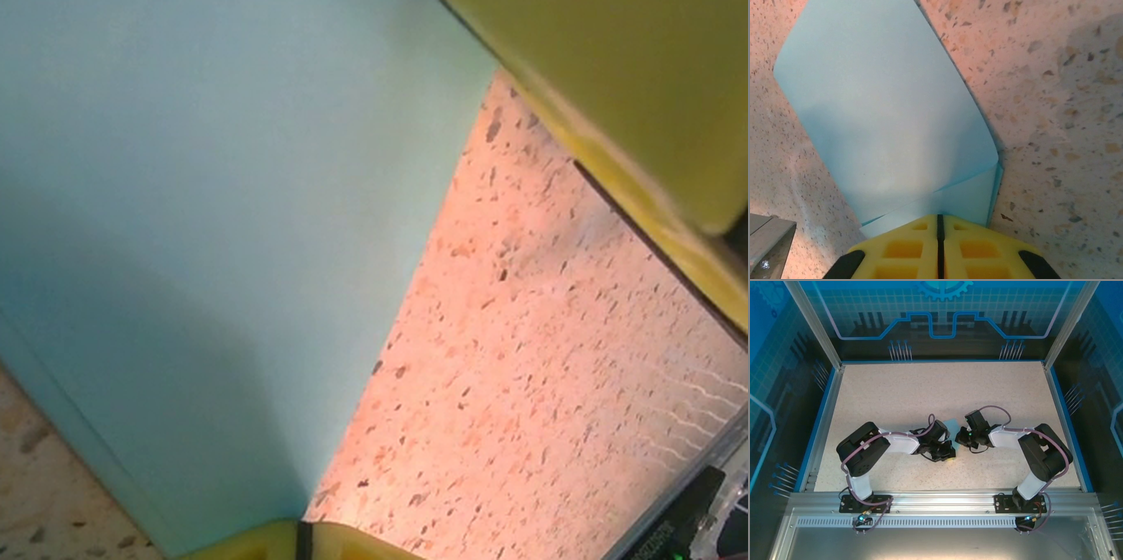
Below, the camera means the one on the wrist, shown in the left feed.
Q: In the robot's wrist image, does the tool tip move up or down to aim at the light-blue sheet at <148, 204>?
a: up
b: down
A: a: up
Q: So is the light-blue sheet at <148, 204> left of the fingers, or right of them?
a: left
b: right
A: a: left
